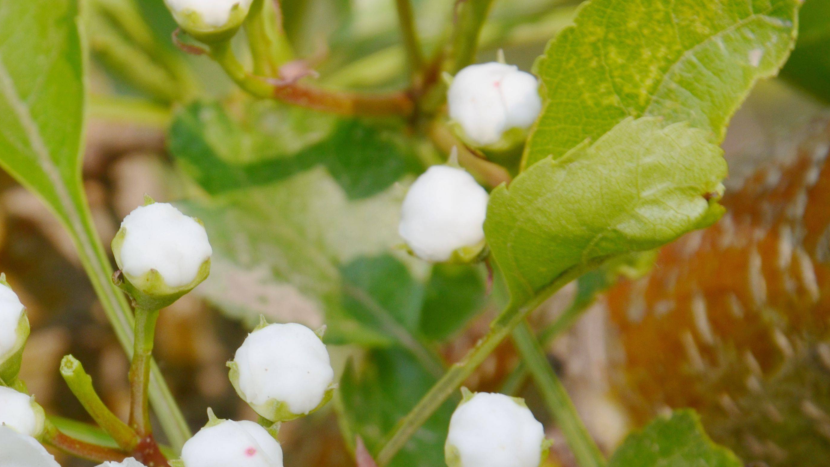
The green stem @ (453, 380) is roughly 1 mm across.
